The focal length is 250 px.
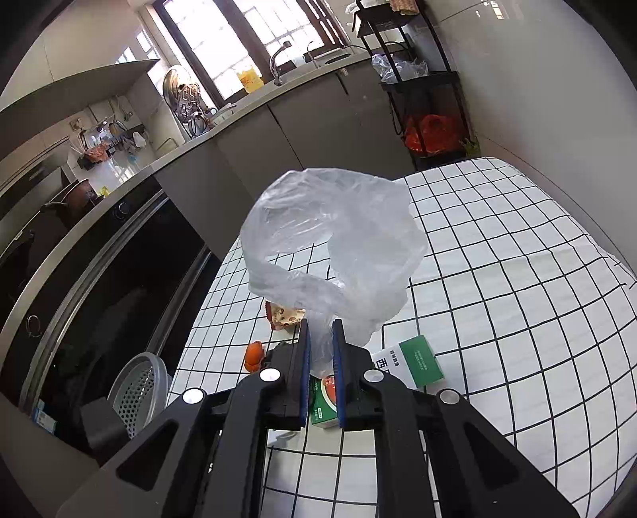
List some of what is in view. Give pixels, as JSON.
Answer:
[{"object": "clear plastic bag", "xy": [331, 239]}]

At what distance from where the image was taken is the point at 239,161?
115.7 centimetres

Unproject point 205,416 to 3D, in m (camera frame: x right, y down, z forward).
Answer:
(-0.034, 0.043, 0.058)

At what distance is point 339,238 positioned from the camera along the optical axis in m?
0.130

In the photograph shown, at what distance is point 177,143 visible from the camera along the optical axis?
1.235m

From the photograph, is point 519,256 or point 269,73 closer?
point 519,256

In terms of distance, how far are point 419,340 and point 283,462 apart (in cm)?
18.2

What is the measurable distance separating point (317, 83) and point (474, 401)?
1.181 metres

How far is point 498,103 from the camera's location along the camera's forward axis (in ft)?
1.231

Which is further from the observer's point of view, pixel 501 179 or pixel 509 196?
pixel 501 179

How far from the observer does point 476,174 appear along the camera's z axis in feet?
1.213

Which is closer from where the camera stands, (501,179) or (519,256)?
(519,256)

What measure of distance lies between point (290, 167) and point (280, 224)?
116.5cm

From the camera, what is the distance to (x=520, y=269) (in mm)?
214

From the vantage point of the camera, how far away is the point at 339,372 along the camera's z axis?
82 millimetres

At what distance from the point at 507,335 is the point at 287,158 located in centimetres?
119.0

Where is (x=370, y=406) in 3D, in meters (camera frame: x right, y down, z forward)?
(0.016, 0.042, 0.068)

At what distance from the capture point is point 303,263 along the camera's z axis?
16.28 inches
